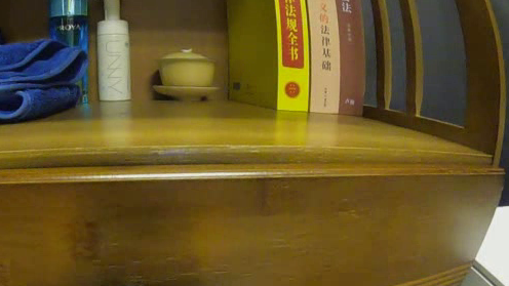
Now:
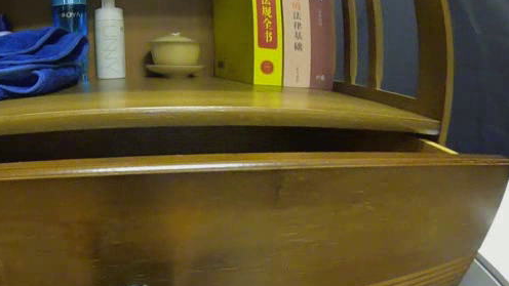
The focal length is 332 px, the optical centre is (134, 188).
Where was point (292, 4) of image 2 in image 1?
[320, 17]
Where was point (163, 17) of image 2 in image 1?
[173, 32]
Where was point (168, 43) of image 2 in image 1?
[179, 61]
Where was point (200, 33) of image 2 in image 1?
[214, 49]
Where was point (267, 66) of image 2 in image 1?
[292, 88]
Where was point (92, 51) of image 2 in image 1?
[94, 69]
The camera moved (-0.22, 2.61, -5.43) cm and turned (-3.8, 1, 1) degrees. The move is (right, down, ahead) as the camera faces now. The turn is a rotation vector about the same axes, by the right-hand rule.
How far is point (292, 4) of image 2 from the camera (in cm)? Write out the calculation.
Same point in image 1: (320, 17)
Lens distortion: too large to triangulate
Estimated depth ≈ 30.6 cm
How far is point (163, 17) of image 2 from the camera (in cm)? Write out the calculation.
Same point in image 1: (173, 32)
Lens distortion: too large to triangulate
Estimated depth ≈ 47.8 cm
